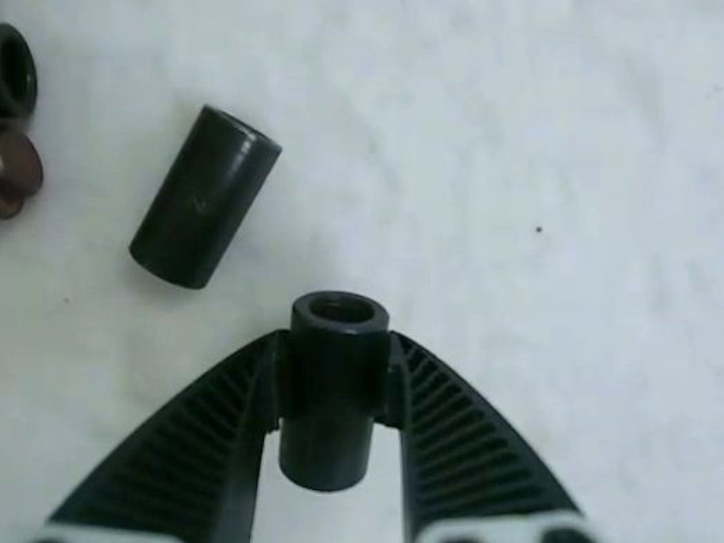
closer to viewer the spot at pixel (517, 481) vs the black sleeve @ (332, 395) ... the spot at pixel (517, 481)
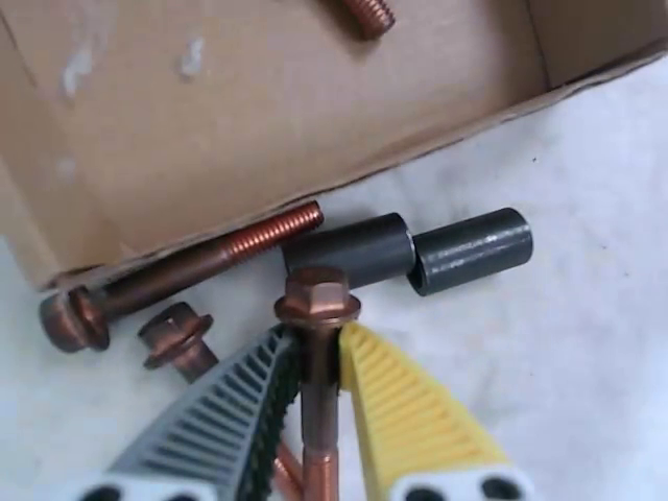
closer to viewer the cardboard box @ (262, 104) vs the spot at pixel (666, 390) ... the cardboard box @ (262, 104)
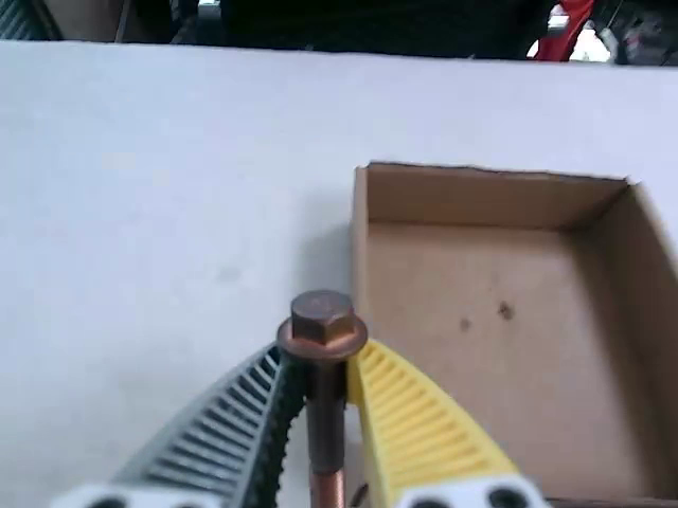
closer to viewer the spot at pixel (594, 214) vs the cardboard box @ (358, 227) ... the cardboard box @ (358, 227)
